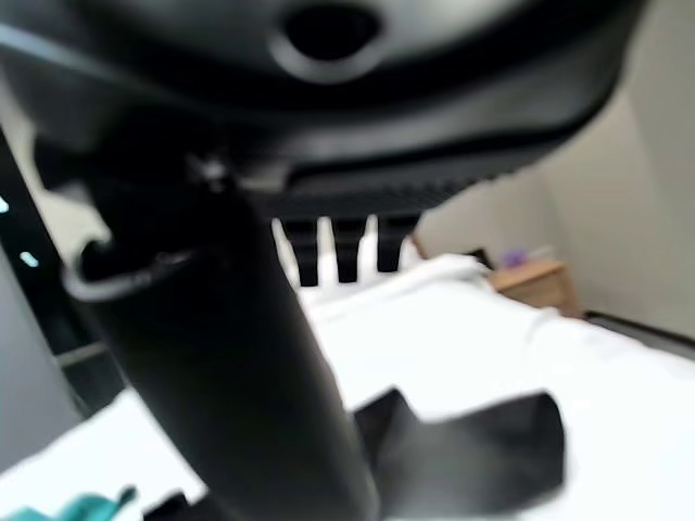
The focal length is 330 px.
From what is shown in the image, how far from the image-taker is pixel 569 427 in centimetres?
24.5

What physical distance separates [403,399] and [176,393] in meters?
0.265

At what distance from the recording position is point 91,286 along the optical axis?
0.062 meters

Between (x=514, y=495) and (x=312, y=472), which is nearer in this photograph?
(x=312, y=472)

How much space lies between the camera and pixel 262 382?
73 mm

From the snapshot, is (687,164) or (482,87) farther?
(687,164)

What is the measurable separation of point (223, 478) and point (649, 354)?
0.364m

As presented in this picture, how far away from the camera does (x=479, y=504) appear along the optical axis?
7.91 inches

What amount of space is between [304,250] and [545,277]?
155.3 centimetres

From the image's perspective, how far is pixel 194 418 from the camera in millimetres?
72

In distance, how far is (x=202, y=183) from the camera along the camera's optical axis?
0.206 ft

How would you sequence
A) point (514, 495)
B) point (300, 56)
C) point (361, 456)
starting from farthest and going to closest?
1. point (514, 495)
2. point (361, 456)
3. point (300, 56)

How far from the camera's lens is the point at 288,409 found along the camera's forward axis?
0.078 m

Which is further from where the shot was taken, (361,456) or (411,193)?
(361,456)

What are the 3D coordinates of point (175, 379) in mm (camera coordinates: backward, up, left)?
(-68, -22, 35)

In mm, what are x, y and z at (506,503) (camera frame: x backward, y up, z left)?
(-196, -139, -96)

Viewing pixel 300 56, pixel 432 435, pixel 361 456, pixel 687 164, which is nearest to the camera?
pixel 300 56

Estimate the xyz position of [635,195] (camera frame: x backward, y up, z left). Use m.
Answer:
(-1.405, 0.324, -1.244)

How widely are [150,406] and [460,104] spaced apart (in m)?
0.085

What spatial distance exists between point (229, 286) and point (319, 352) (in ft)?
0.110

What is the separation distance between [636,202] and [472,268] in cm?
104.0

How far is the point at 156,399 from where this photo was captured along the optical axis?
7.0 cm

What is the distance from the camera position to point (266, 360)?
0.240 feet
